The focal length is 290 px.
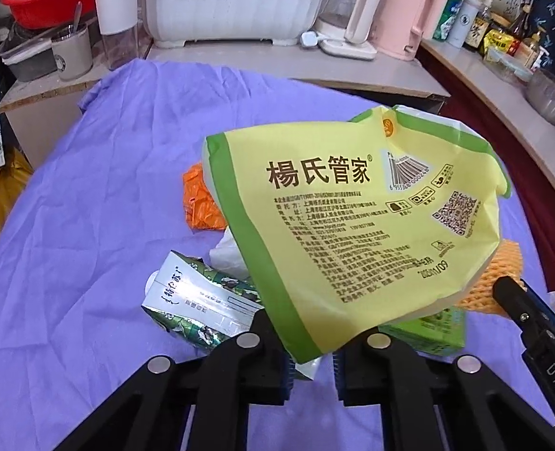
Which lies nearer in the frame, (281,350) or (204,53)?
(281,350)

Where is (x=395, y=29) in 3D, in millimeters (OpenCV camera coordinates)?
(290, -502, 583)

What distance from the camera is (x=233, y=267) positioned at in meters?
0.235

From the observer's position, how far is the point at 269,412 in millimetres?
185

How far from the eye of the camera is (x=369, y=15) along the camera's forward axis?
0.490 metres

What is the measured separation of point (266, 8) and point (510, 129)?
1.887ft

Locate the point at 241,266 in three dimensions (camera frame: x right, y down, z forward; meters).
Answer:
(-0.029, 0.033, 0.235)

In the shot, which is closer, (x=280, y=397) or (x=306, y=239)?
(x=280, y=397)

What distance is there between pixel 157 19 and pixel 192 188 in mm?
432

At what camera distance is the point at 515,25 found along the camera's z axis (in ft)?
1.993

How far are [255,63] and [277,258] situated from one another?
0.533 m

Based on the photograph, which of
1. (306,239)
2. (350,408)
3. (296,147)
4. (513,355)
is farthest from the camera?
(513,355)

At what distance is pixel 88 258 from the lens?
226 mm

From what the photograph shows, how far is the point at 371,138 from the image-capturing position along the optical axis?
128 millimetres

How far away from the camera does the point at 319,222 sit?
9.8 centimetres

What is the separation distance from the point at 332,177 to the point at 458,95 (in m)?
0.755

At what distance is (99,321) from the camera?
199 mm

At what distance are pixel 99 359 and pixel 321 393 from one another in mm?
176

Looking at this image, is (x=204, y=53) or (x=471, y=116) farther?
(x=471, y=116)

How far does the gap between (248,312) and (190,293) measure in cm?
4.0

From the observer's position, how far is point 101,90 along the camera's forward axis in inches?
16.41

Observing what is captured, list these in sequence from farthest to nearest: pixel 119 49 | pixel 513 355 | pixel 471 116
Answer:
1. pixel 471 116
2. pixel 119 49
3. pixel 513 355

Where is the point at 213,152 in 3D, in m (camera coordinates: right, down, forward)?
(-0.025, -0.027, 0.107)
